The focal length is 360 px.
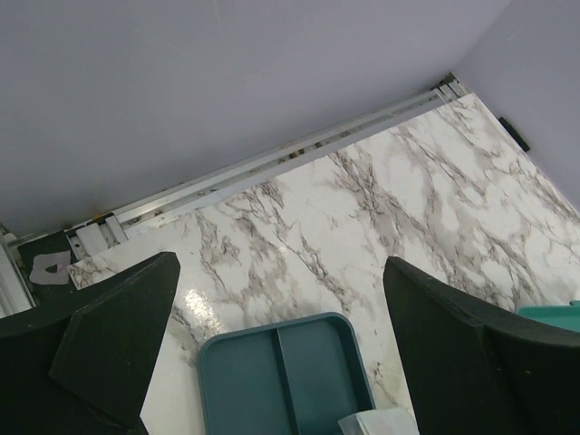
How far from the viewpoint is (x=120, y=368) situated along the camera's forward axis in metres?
0.10

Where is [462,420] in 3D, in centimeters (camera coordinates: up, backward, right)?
(-4.5, -8.0, 3.9)

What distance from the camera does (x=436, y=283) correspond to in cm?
10.9

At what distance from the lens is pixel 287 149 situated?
1.626 feet

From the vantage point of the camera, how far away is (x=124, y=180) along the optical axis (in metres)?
0.37

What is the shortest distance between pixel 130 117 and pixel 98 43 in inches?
3.11

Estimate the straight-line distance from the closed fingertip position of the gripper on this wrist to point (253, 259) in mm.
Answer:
244

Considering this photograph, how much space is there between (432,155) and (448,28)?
7.18 inches

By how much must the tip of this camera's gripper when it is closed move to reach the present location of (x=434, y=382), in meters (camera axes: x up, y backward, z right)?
(-0.025, 0.054, 0.045)

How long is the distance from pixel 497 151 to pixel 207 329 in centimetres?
55.7

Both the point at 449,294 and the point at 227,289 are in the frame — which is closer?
the point at 449,294

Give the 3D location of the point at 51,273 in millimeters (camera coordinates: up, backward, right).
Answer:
(-49, -335, -230)

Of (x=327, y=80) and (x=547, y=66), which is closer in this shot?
(x=327, y=80)

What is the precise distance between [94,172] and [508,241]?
1.807ft

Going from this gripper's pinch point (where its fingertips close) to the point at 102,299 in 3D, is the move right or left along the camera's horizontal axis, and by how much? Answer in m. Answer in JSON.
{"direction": "left", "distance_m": 0.044}

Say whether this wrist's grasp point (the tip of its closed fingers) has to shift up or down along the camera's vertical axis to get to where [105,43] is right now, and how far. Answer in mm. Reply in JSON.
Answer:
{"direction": "up", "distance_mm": 138}

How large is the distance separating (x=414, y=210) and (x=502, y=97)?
1.091 feet

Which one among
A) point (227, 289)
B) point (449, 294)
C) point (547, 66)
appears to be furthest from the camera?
point (547, 66)

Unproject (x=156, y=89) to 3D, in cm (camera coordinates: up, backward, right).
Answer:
(11.1, -29.4, -11.4)

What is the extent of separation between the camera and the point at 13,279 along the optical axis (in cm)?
31.4

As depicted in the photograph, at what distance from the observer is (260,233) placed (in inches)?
15.96

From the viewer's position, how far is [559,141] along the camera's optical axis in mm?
599

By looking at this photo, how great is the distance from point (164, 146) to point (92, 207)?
4.06 inches

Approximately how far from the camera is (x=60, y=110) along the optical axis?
0.26 m

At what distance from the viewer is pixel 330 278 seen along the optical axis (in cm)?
40.9

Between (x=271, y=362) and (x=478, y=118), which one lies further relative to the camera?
(x=478, y=118)

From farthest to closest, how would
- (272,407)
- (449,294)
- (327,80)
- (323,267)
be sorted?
(327,80) → (323,267) → (272,407) → (449,294)
